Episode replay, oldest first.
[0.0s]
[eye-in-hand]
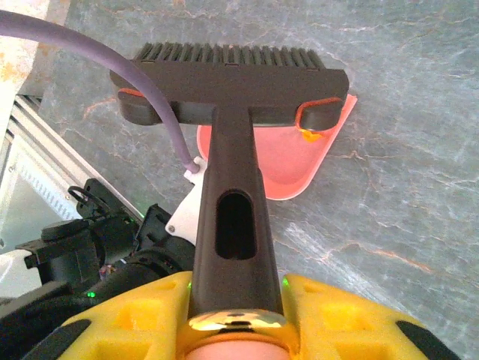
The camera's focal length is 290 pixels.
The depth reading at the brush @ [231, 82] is 16.2 cm.
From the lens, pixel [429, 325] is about 29.2 cm away.
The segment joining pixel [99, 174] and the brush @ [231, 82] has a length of 36.5 cm.
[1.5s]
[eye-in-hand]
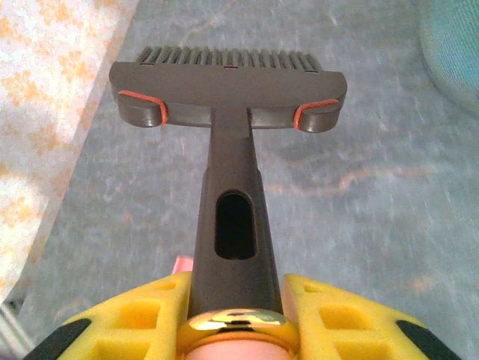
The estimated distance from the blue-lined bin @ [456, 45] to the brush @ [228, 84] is 16.9 cm.
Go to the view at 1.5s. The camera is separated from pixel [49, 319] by 48.4 cm.
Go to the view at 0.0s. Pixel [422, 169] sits 27.2 cm from the camera.
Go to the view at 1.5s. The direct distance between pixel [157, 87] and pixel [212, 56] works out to 4.4 cm.
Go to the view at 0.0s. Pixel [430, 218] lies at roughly 27.6 cm from the camera.
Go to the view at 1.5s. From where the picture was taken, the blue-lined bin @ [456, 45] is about 20.3 cm away.
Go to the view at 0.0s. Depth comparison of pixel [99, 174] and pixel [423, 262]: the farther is pixel [99, 174].
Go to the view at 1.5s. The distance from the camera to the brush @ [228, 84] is 15.7 cm.
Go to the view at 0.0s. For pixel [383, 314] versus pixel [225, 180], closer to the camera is pixel [383, 314].
